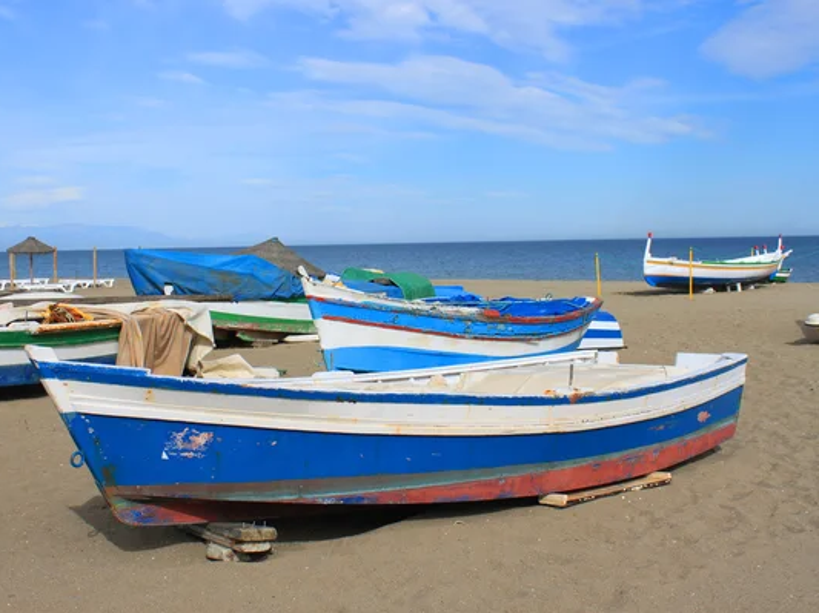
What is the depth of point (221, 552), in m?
5.352
